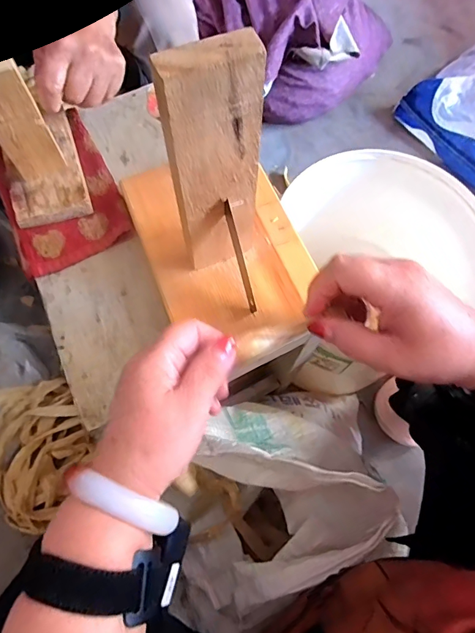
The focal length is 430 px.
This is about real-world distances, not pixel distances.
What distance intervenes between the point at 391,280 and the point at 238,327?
0.143 meters

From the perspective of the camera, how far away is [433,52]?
1.200m

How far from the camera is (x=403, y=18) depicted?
1.252m

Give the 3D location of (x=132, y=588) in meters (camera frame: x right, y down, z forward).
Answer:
(-0.056, 0.144, 0.227)

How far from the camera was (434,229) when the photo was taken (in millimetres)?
639

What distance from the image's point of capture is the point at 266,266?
15.36 inches

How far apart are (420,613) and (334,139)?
3.367ft

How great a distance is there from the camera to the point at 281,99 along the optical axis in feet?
3.274

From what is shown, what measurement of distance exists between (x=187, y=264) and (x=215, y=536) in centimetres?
35.6

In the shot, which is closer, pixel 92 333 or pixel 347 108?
pixel 92 333

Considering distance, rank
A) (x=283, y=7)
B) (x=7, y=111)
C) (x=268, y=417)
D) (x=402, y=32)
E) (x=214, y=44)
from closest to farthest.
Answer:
(x=214, y=44) → (x=7, y=111) → (x=268, y=417) → (x=283, y=7) → (x=402, y=32)

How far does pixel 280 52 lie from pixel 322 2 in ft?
0.406

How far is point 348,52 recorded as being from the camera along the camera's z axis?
3.050ft

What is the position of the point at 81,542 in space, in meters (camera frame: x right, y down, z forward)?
(-0.080, 0.115, 0.219)

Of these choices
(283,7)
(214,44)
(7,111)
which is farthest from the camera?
(283,7)

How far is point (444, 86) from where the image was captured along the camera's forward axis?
99.4cm

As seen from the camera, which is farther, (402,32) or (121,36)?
(402,32)

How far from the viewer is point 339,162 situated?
67.0 centimetres

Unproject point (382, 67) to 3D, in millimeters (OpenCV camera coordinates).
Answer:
(392, -673, 1159)

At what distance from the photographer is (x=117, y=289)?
1.340 ft

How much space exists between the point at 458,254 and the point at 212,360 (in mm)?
503

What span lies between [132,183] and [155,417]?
10.65 inches

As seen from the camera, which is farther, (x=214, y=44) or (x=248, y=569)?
(x=248, y=569)
